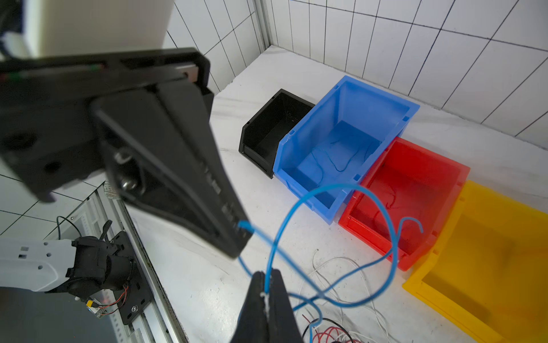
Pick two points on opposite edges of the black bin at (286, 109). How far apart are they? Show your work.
True size ≈ 18.5 cm
Opposite edges: (252, 161), (291, 93)
Size in pixels = sqrt((291 - 252)^2 + (161 - 93)^2) = 78 px
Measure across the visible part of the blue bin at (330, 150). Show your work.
True size ≈ 15.4 cm
Opposite edges: (313, 107), (372, 164)
Size in pixels = sqrt((372 - 313)^2 + (164 - 107)^2) = 82 px
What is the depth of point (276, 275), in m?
0.09
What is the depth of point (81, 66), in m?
0.07
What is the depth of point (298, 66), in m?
0.63
